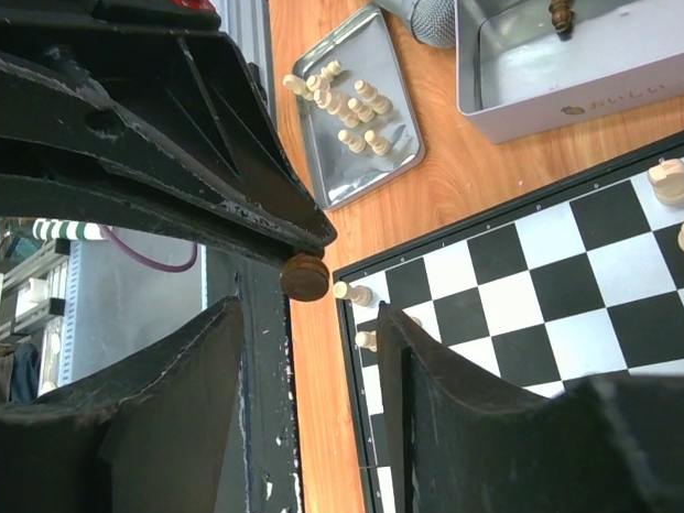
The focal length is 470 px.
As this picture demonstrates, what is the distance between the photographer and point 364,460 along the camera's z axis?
13.98 inches

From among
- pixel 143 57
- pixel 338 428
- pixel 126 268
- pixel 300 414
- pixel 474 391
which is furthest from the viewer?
pixel 126 268

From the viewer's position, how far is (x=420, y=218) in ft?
1.299

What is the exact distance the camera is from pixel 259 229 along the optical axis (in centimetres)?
14.9

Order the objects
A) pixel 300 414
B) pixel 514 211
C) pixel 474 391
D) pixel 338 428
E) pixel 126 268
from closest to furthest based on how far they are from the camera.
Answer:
pixel 474 391
pixel 514 211
pixel 338 428
pixel 300 414
pixel 126 268

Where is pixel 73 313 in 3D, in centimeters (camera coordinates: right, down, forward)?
(-44.2, 9.3, 75.9)

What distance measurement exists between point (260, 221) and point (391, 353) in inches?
2.47

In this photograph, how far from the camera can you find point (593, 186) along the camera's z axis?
0.299 m

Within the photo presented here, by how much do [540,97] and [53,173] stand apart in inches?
11.16

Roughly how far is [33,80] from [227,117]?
7.0cm

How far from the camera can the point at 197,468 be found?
0.097 meters

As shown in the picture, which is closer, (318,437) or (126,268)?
(318,437)

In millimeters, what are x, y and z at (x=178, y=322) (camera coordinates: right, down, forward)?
(-200, 80, 574)

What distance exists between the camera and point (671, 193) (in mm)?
257

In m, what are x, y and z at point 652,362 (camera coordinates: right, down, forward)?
(0.168, 0.058, 0.260)

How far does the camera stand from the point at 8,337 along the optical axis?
2.941 feet

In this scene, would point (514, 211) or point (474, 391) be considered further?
point (514, 211)

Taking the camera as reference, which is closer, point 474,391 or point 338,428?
point 474,391

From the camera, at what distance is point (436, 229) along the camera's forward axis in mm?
359

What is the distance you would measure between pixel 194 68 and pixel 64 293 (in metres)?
0.789

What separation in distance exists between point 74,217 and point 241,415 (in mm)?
378

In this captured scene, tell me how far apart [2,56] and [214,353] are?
77mm

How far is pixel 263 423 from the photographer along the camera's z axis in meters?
0.456
